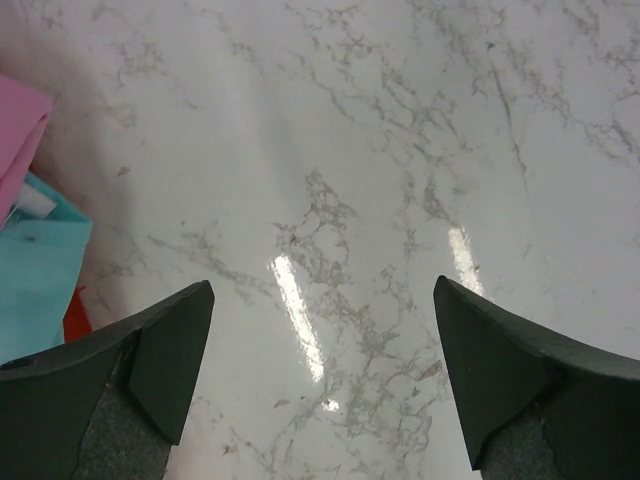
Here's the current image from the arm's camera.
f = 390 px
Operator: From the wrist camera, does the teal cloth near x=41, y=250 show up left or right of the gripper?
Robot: left
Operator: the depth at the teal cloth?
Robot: around 23.6 centimeters
